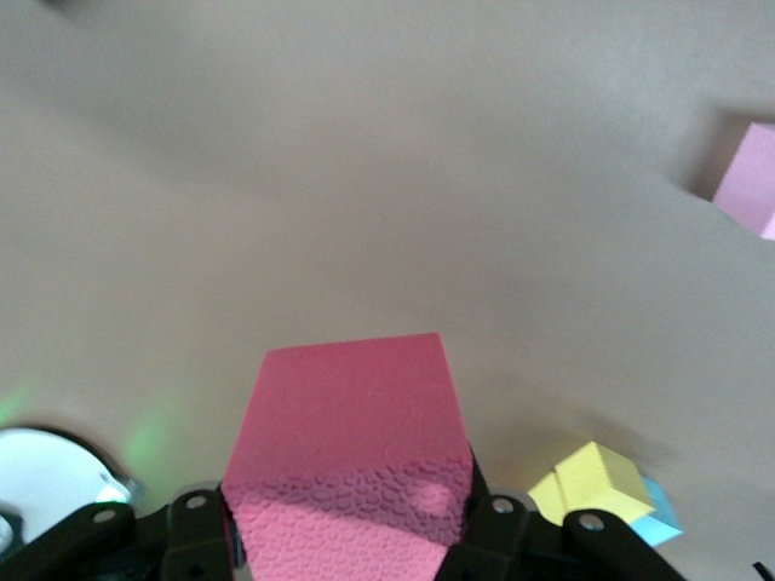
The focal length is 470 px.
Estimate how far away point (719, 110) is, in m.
0.32
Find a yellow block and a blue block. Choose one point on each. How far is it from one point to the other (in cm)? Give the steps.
Yellow block: at (596, 477), depth ≈ 48.3 cm
Blue block: at (658, 527), depth ≈ 50.5 cm
Gap across the image ≈ 10.0 cm
Depth gap = 50.5 − 48.3 = 2.2 cm
Total distance = √(gap across the image² + depth gap²) = √(10.0² + 2.2²) = 10.2 cm
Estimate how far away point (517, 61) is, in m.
0.31
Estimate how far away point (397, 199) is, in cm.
36.6
